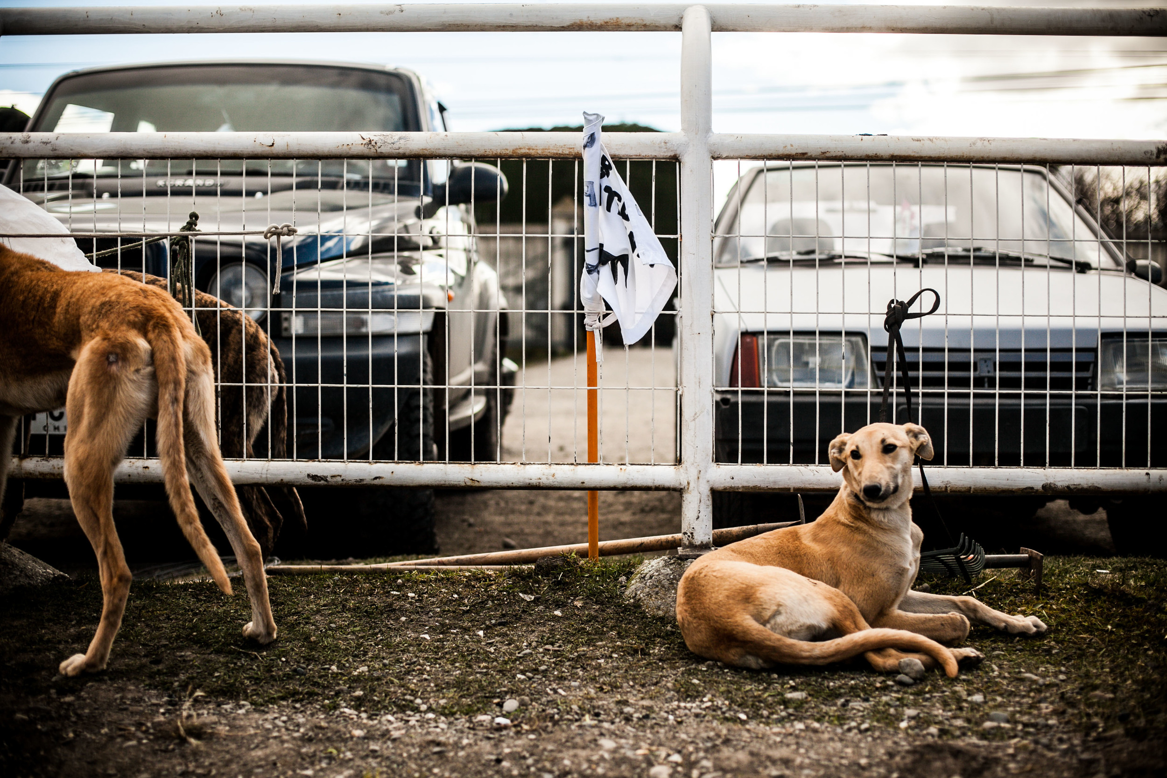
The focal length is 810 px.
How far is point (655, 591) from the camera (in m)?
3.135
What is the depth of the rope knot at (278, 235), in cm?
308.8
